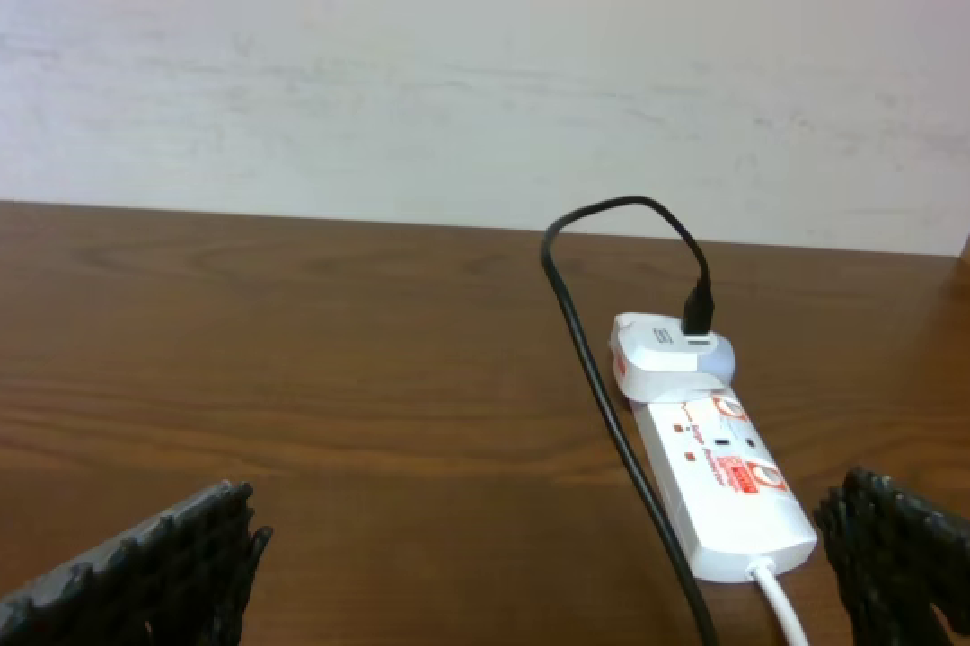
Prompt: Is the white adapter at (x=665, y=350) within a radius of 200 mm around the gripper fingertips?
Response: No

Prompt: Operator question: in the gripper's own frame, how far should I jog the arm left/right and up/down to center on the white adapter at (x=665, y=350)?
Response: Right 82 mm and down 90 mm

